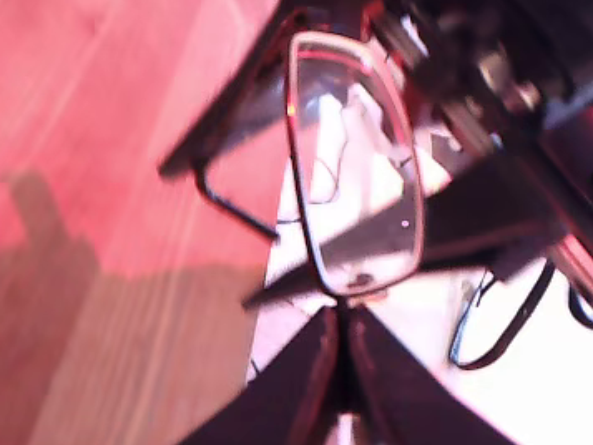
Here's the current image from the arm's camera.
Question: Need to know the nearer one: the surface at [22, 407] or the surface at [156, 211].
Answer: The surface at [22, 407]

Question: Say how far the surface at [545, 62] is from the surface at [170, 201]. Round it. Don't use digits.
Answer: Twenty-two centimetres

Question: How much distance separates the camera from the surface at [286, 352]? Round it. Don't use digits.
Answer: Eleven centimetres

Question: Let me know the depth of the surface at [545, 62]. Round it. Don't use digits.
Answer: Twenty centimetres

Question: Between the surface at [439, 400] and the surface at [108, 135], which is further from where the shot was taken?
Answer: The surface at [108, 135]

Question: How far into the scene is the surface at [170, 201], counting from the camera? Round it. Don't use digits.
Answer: Thirty-seven centimetres

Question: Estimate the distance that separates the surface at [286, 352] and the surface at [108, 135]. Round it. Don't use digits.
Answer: Twenty-seven centimetres

